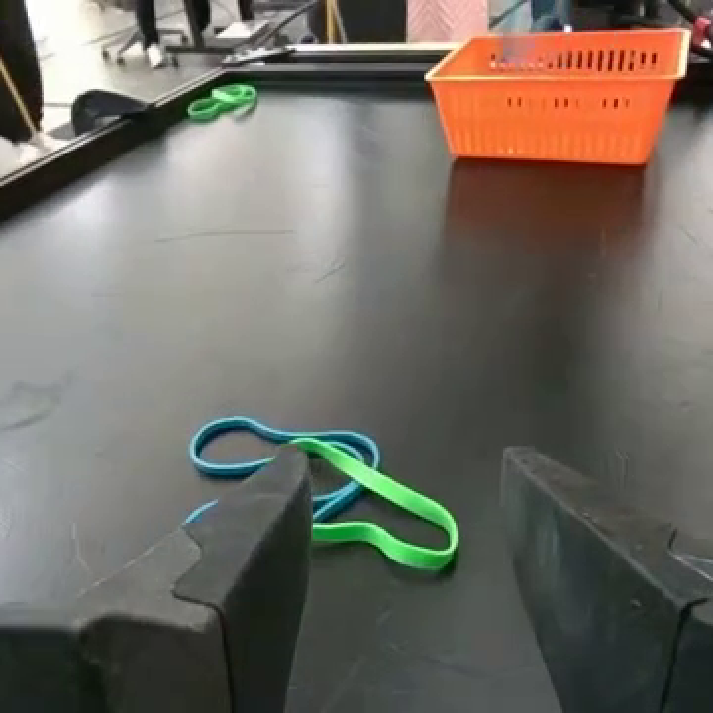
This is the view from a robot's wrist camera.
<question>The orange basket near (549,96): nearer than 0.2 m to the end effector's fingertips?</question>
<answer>no</answer>
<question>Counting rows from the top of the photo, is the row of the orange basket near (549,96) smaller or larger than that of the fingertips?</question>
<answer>smaller</answer>
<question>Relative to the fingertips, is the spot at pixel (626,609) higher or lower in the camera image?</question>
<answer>lower</answer>
